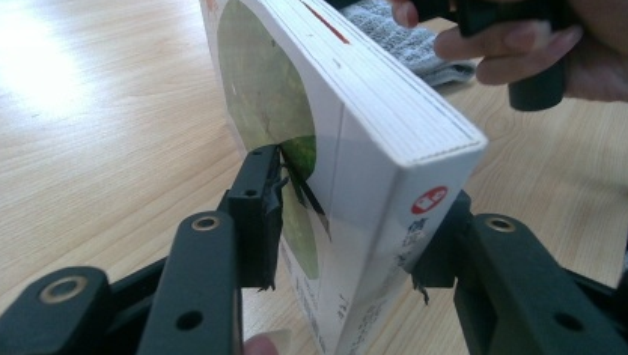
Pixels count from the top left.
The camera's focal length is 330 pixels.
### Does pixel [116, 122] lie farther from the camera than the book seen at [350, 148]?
yes

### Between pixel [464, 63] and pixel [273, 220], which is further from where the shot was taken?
pixel [464, 63]

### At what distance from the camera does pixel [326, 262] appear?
0.095 metres

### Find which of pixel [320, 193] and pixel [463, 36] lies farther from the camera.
pixel [463, 36]

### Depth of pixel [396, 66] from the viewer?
0.072 metres

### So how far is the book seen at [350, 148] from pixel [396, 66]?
0.023 metres

